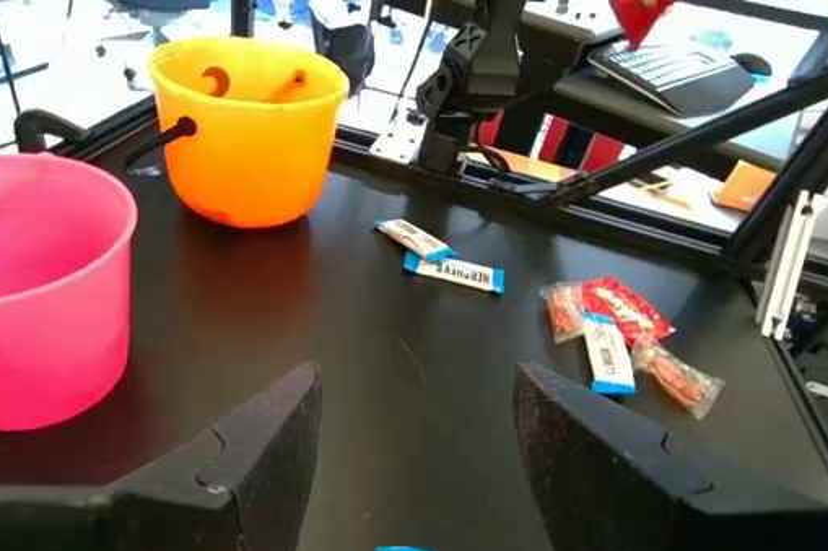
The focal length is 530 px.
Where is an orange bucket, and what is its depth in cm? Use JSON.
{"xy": [235, 148], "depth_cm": 42.7}
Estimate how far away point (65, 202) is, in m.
0.345
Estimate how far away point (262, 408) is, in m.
0.082
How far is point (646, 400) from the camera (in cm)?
41.7
